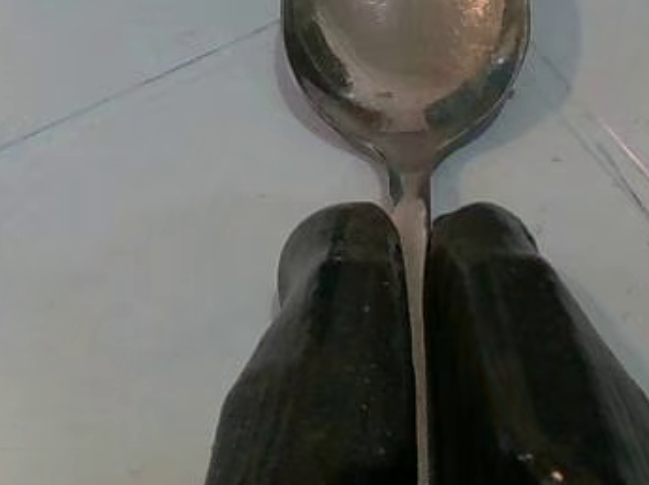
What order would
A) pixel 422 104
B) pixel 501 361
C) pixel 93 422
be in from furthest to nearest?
pixel 422 104 > pixel 93 422 > pixel 501 361

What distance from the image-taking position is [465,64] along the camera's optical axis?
0.123 m

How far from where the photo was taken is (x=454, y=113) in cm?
12.2

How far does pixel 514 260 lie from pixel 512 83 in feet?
0.169

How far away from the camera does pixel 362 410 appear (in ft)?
0.209

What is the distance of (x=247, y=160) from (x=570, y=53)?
56 millimetres

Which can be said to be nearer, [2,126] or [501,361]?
[501,361]

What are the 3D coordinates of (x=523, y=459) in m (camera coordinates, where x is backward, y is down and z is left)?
(-0.059, 0.017, -0.015)

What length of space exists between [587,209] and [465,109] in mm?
26

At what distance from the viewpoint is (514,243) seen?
0.294 feet

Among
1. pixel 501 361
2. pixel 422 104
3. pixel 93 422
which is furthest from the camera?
pixel 422 104

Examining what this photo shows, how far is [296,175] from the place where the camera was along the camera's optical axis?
4.68 inches

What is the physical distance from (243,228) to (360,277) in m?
0.039

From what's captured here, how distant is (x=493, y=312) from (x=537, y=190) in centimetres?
4.6

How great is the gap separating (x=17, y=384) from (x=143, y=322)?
0.060ft

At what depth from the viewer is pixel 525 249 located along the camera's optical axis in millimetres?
88

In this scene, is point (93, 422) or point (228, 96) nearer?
point (93, 422)

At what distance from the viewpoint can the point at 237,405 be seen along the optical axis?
7.1 cm

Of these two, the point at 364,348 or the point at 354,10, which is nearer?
the point at 364,348

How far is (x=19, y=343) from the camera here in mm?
110

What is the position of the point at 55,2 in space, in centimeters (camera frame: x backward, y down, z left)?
(-14.7, -4.7, 5.2)

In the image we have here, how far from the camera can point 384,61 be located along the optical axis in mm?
125

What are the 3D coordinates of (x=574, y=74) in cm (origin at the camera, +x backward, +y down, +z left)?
(-12.2, -2.8, -4.1)
